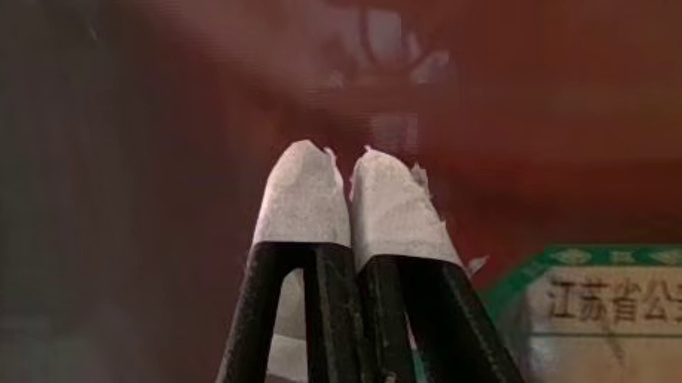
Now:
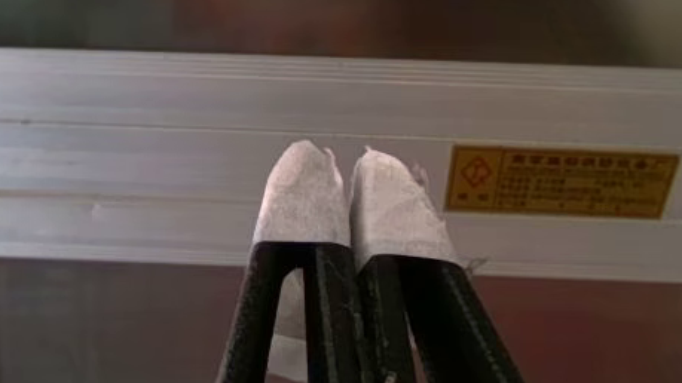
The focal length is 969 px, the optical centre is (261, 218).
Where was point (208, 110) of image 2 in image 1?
out of view
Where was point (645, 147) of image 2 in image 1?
out of view
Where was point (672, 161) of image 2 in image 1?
out of view
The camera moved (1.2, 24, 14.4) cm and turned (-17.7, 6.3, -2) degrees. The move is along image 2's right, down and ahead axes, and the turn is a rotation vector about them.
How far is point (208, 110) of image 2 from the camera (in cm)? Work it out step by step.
In image 1: out of view, so can't triangulate
Estimated depth ≈ 39.4 cm
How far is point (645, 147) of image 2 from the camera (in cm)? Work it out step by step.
In image 1: out of view, so can't triangulate
Estimated depth ≈ 38.6 cm
